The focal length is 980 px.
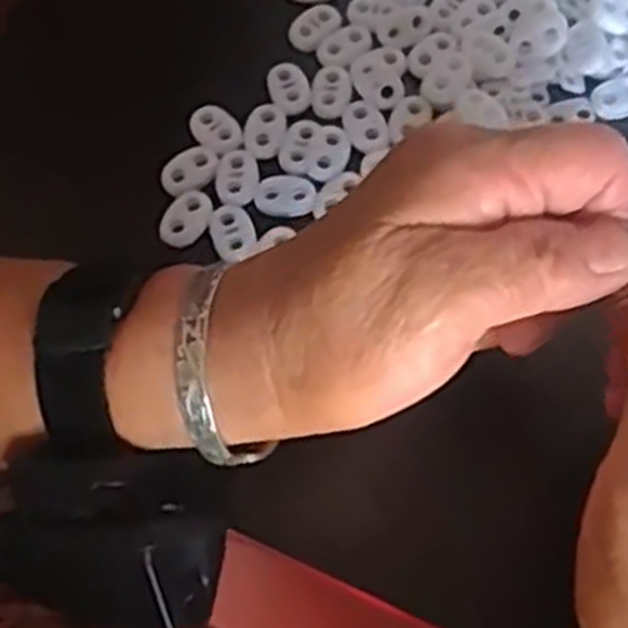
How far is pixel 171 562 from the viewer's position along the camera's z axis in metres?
0.250

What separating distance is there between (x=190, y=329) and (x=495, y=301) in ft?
0.258

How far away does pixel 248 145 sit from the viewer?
361 millimetres

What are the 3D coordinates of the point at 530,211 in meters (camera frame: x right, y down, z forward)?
(0.053, -0.025, 0.235)

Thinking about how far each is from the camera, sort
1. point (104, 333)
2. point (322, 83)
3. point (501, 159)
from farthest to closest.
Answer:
point (322, 83) > point (104, 333) > point (501, 159)

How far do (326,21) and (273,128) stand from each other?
0.052 metres

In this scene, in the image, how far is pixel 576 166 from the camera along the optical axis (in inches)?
9.22

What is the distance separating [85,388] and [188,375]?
0.029m

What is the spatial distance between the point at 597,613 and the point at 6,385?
15.8cm

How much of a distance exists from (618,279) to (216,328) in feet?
0.330

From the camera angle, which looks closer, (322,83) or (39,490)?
(39,490)

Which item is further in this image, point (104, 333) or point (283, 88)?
point (283, 88)

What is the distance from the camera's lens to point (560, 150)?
0.233 m

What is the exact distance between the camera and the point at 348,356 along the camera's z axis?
0.226 m

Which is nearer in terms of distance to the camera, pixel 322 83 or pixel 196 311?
pixel 196 311

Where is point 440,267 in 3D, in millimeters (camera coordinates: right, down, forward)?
(29, -11, 220)

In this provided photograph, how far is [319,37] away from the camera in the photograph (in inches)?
14.77

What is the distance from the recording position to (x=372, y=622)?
1.386 ft

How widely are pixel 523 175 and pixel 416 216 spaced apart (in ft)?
0.094

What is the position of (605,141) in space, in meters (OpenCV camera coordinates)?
(0.071, -0.042, 0.235)

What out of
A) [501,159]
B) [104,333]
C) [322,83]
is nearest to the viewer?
[501,159]

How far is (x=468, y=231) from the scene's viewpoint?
22.7 centimetres

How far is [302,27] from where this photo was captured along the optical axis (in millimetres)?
376
